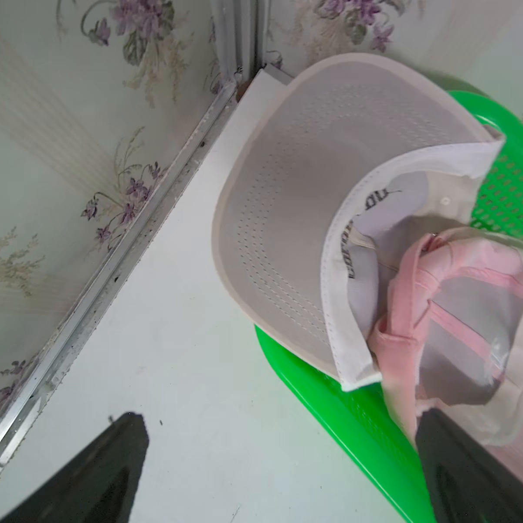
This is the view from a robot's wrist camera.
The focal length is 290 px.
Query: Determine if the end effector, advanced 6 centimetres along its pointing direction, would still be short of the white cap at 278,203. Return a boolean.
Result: true
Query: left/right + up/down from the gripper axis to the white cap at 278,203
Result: 0.4 centimetres left and 3.0 centimetres up
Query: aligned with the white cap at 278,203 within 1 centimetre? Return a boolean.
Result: false
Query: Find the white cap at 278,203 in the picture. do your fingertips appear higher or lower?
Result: lower
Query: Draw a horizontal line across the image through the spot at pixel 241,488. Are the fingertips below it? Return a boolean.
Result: false
